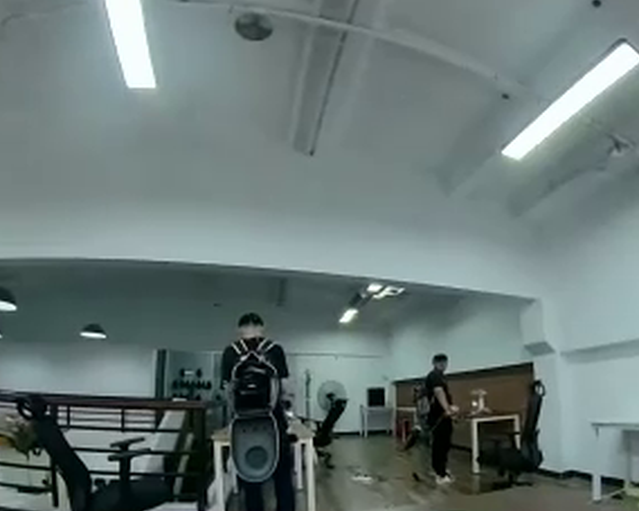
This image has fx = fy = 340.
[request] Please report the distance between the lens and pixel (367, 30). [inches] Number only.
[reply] 69.8
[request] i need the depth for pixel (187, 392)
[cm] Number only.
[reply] 497.7
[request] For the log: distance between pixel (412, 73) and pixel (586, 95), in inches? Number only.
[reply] 49.3
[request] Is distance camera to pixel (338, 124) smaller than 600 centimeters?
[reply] Yes.
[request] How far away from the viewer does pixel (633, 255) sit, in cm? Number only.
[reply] 225.1
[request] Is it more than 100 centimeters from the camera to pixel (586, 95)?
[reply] Yes.
